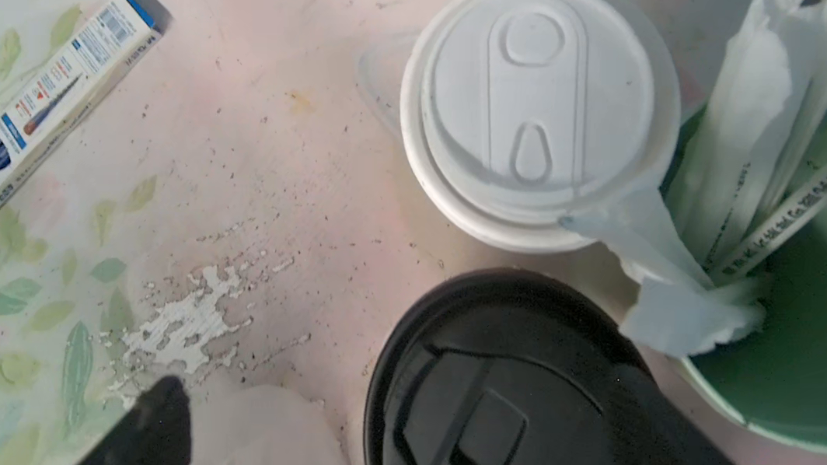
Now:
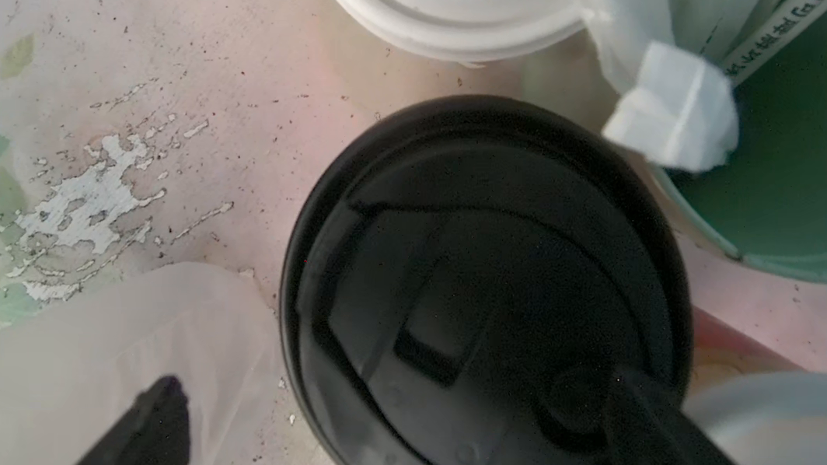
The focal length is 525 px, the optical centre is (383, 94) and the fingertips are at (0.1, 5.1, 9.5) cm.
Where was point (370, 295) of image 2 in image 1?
[434, 416]
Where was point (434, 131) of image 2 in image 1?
[488, 294]
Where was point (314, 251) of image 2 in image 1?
[396, 376]
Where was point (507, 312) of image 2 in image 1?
[533, 440]
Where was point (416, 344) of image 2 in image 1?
[465, 458]
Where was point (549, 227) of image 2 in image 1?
[569, 381]
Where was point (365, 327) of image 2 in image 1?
[429, 441]
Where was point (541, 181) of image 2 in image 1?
[564, 345]
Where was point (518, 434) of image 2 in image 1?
out of view
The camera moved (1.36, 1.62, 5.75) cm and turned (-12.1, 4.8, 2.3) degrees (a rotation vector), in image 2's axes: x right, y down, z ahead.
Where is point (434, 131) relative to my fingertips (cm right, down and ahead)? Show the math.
In image 1: (488, 294)
Lens distortion: small, but non-square pixels can throw off triangulation
Estimated depth ≈ 10.8 cm
Right of the camera = (x − centre x) × depth ÷ focal length = (434 − 383) × 10.8 ÷ 525 = 1.0 cm
Down from the camera = (y − centre y) × depth ÷ focal length = (131 − 94) × 10.8 ÷ 525 = 0.8 cm
Offset = (right, down, depth) − fingertips = (1.0, 0.8, 10.8) − (0.1, 5.1, 9.5) = (0.9, -4.3, 1.3) cm
Would closing now pinch that exact spot? no
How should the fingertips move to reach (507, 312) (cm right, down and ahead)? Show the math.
In image 1: (533, 440)
Lens distortion: small, but non-square pixels can throw off triangulation
Estimated depth ≈ 10.1 cm
Right of the camera ≈ 2.4 cm
Down from the camera ≈ 3.9 cm
Offset = (right, down, depth) − fingertips = (2.4, 3.9, 10.1) − (0.1, 5.1, 9.5) = (2.3, -1.2, 0.6) cm
Would closing now pinch that exact spot? maybe
